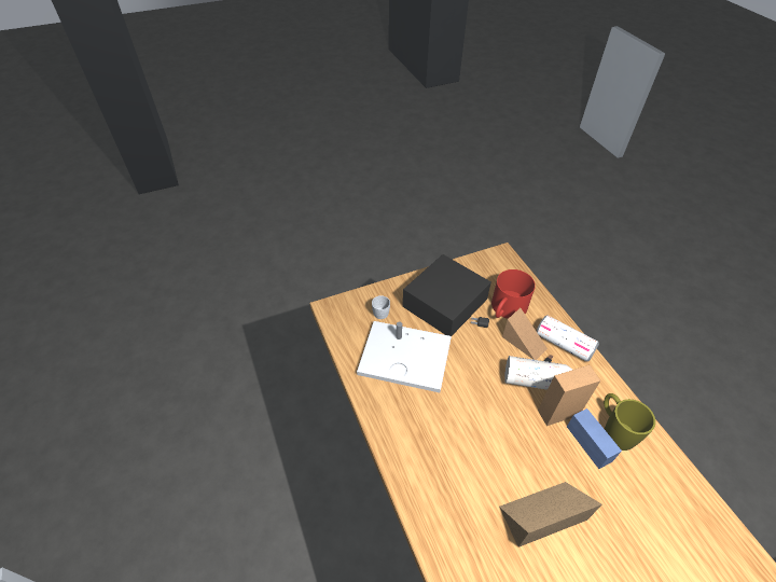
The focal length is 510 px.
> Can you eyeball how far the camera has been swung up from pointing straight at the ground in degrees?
41
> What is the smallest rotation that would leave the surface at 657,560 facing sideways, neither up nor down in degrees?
90
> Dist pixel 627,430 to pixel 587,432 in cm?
7.2
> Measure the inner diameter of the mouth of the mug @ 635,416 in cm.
6.9
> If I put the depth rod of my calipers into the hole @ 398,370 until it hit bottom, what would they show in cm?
0.4
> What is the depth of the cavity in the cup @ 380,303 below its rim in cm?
3.9
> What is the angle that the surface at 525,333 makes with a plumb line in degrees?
53
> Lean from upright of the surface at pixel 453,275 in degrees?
90
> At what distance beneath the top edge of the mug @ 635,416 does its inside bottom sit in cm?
8.1
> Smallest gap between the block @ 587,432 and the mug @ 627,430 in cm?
1.6
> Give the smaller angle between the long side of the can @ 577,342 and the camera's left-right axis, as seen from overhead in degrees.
37
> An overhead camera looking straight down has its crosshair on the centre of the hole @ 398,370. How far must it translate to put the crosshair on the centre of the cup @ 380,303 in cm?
17.9
